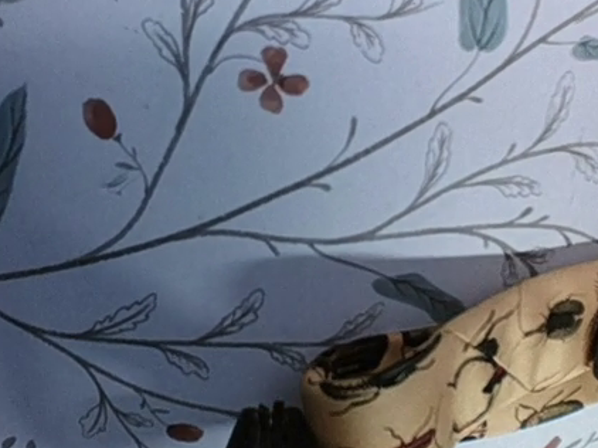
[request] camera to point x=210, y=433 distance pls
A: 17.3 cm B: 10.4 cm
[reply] B
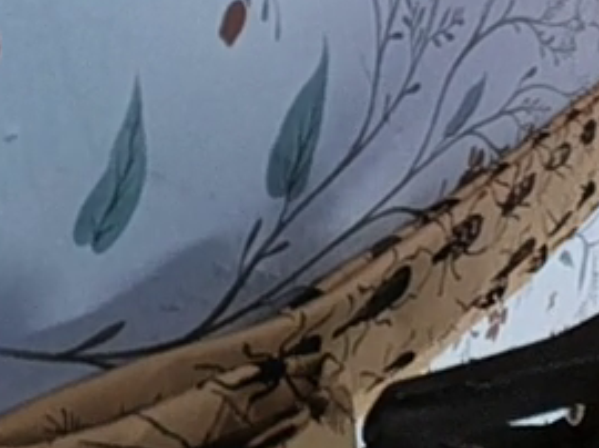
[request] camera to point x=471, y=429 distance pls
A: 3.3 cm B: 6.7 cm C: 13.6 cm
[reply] C
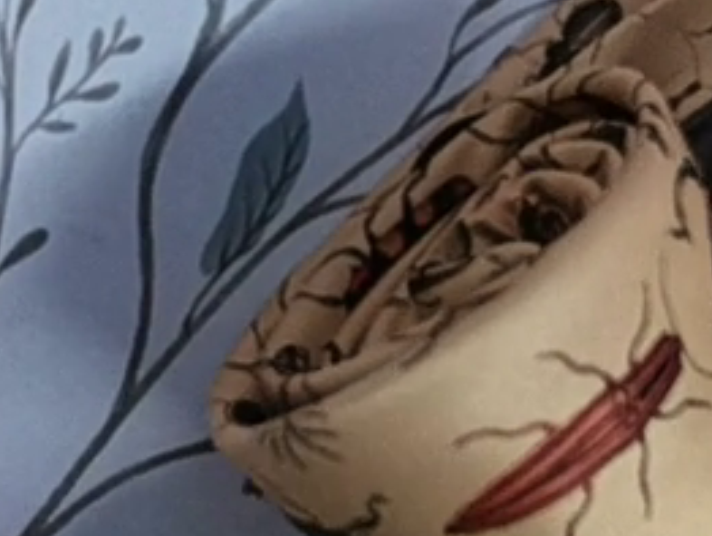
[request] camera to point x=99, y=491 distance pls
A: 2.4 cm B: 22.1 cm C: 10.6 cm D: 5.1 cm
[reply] C
